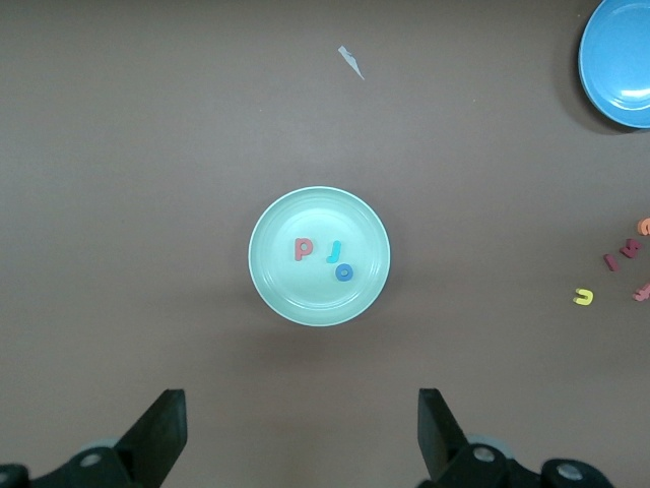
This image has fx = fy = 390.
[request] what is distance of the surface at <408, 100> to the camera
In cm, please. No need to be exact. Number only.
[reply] 55
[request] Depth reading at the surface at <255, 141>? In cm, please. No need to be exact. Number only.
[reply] 55
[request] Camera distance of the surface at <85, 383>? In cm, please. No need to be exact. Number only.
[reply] 58
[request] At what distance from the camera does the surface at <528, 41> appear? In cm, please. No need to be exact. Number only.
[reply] 55
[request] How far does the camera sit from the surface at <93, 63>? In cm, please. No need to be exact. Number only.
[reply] 53
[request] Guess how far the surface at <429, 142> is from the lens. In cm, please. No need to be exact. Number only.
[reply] 56
